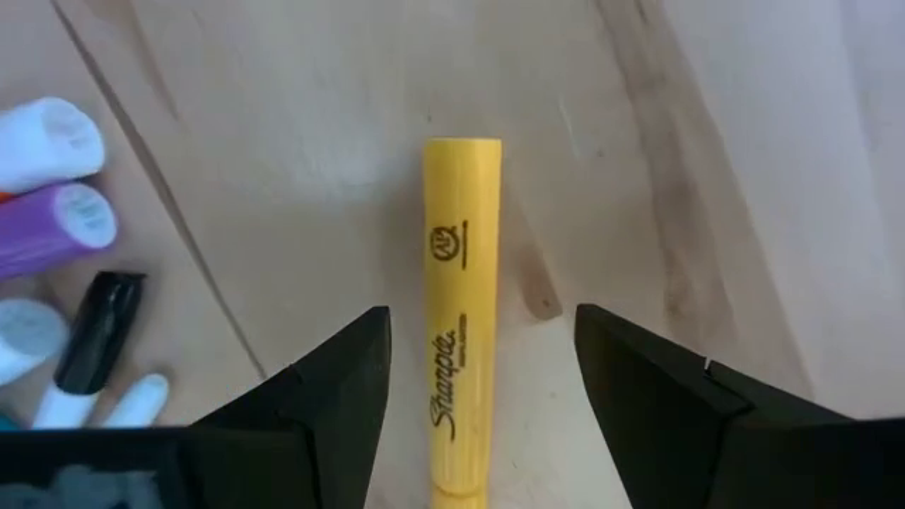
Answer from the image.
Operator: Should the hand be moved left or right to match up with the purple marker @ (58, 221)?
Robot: Left.
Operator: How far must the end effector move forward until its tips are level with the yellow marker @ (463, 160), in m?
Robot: 0.007 meters.
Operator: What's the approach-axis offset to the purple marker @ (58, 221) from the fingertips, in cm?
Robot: 0.6 centimeters.
